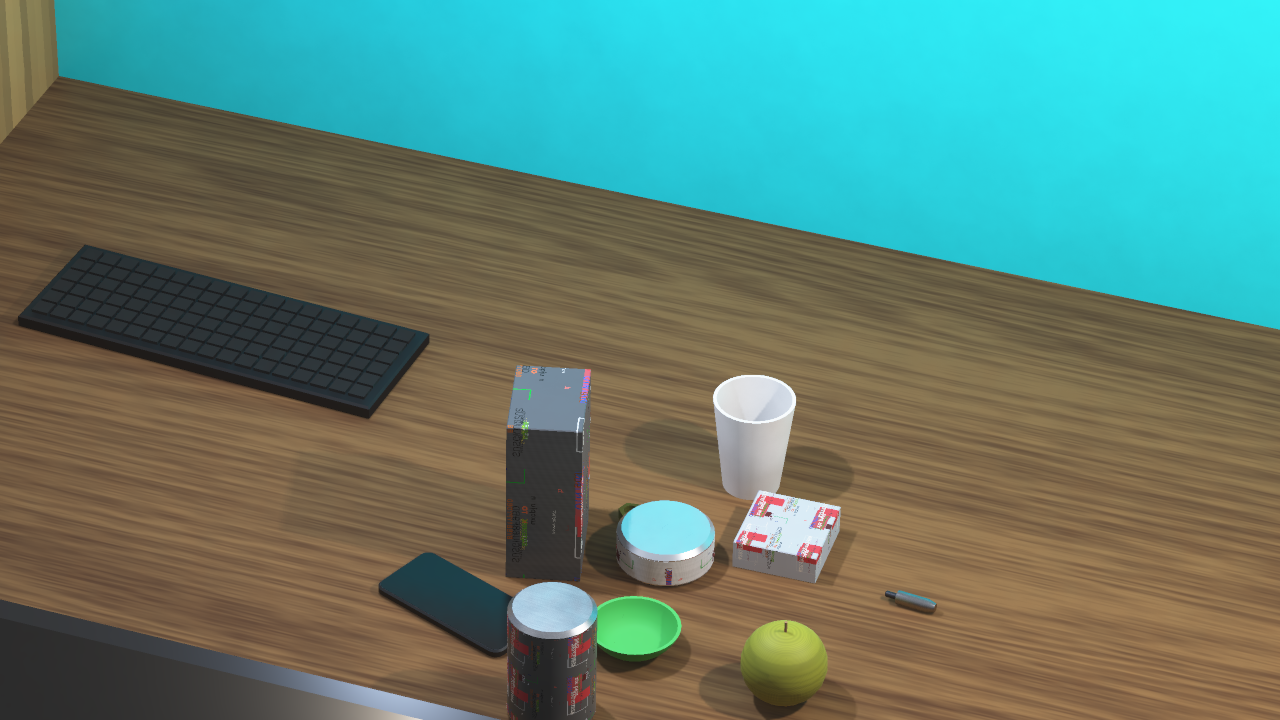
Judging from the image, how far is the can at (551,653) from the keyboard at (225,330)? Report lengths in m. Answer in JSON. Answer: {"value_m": 0.6}
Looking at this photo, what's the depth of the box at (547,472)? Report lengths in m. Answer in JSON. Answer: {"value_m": 3.9}
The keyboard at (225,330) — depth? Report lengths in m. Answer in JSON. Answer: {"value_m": 4.3}
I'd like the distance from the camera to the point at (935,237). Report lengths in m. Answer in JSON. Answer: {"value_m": 4.4}
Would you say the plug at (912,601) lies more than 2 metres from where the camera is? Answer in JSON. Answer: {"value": true}
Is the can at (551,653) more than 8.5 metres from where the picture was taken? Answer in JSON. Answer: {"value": false}
